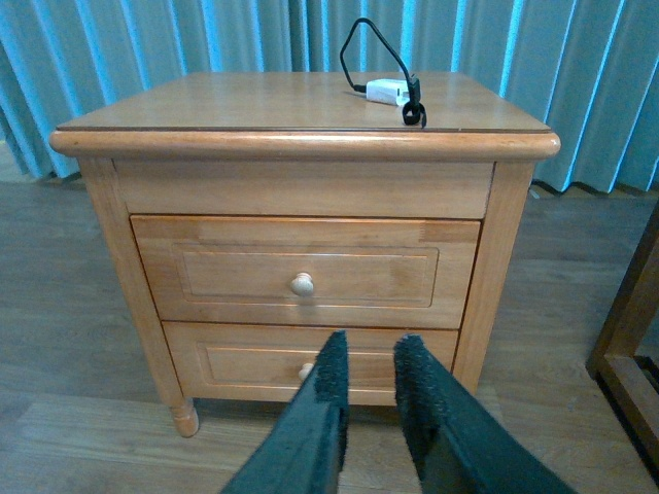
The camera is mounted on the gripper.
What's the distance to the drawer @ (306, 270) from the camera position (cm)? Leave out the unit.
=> 46.1
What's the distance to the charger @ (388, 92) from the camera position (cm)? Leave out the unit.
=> 46.8
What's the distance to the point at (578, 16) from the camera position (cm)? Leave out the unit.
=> 121.0
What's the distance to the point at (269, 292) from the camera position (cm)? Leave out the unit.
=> 48.3
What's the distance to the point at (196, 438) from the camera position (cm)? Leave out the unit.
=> 66.1
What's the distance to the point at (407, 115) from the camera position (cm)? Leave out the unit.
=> 37.9
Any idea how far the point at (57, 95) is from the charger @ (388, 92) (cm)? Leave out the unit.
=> 146.8
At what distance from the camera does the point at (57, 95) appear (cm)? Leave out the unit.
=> 143.9
